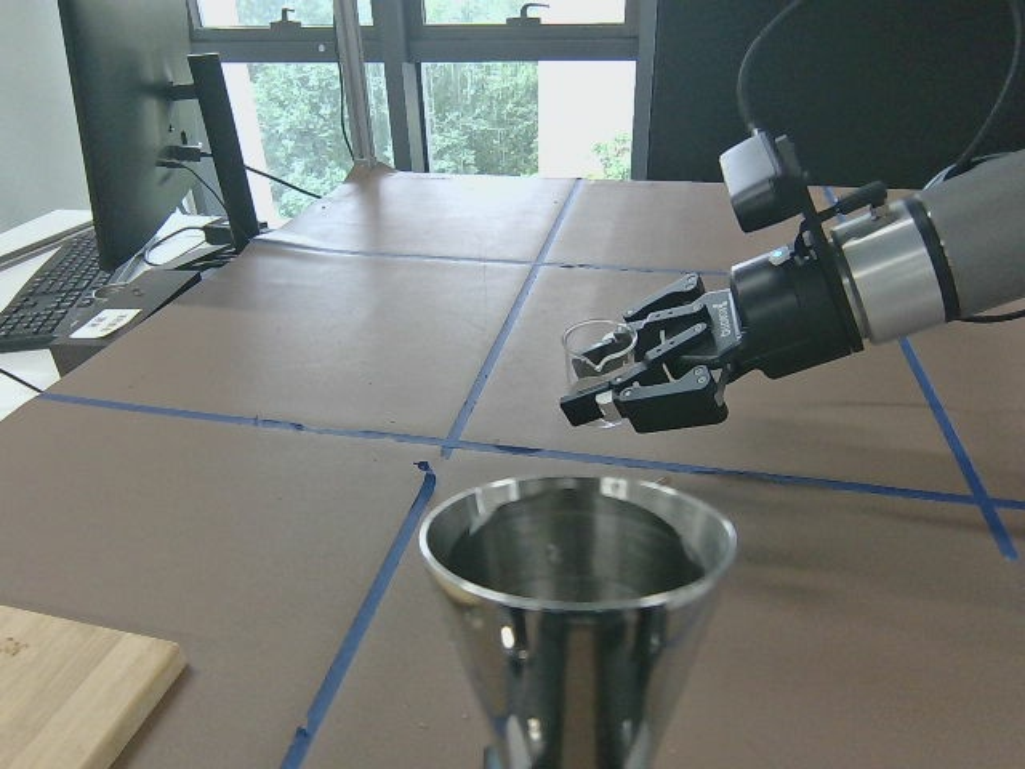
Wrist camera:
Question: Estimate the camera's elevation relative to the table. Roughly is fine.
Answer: 0.35 metres.

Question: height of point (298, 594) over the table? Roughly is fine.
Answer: 0.00 metres.

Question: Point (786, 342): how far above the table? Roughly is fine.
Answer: 0.15 metres.

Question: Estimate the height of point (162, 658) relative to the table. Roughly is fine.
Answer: 0.02 metres.

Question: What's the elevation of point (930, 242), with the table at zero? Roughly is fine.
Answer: 0.21 metres.

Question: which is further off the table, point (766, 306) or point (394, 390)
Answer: Point (766, 306).

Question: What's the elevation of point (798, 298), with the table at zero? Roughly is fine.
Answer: 0.17 metres.

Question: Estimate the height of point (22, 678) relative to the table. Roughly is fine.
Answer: 0.02 metres.

